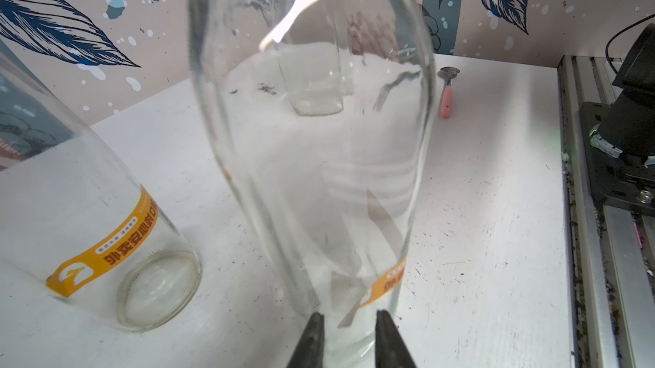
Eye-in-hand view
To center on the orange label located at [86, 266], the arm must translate left.
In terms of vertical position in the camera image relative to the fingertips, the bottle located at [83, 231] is further up.
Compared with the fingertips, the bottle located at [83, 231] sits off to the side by 15 cm left.
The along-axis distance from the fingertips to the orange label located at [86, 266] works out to 4 cm.
